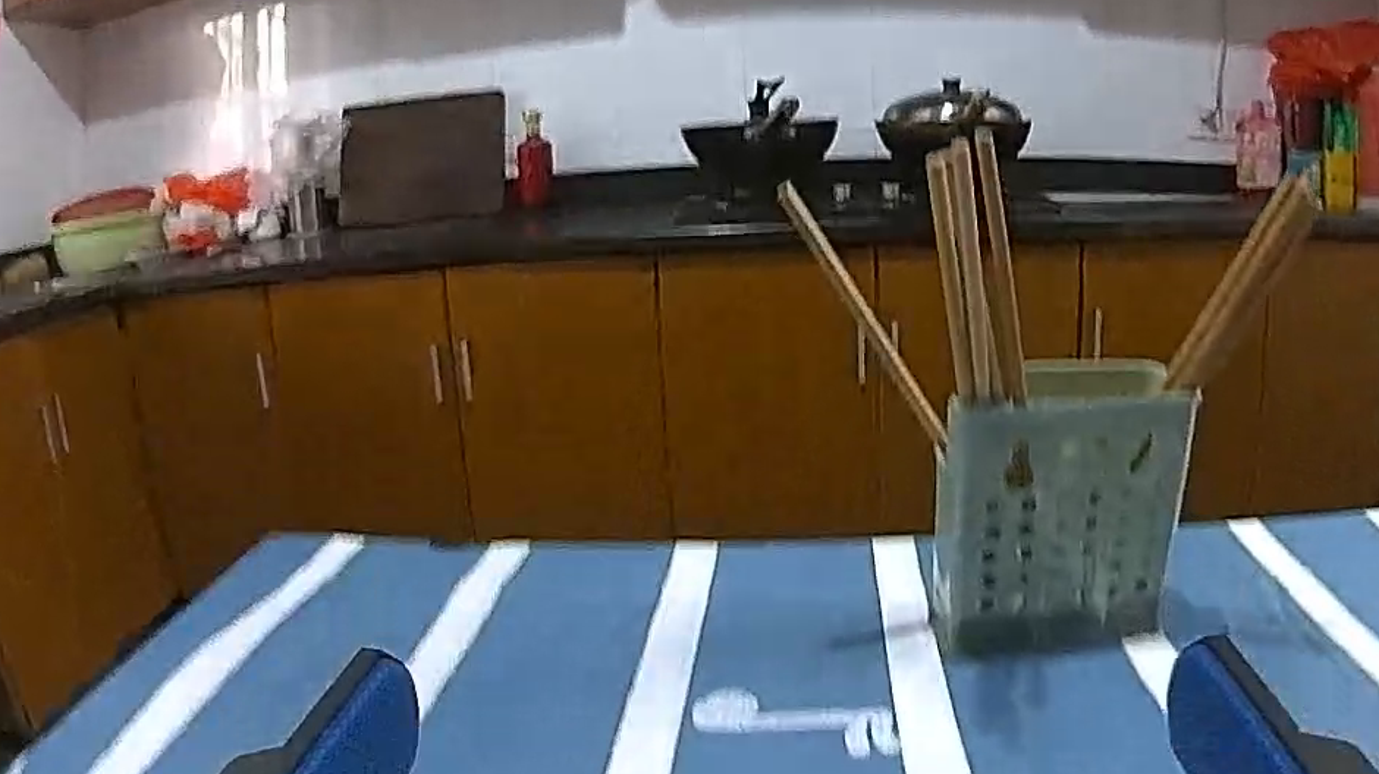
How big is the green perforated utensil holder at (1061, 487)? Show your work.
Actual size: about 15.9 cm
Edge pixels: (1060, 646), (1070, 362)
Size in the image = sqrt((1070 - 1060)^2 + (646 - 362)^2) = 284 px
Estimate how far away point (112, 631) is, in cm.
138.4
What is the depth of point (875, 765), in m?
0.384
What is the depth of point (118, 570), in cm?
143.1
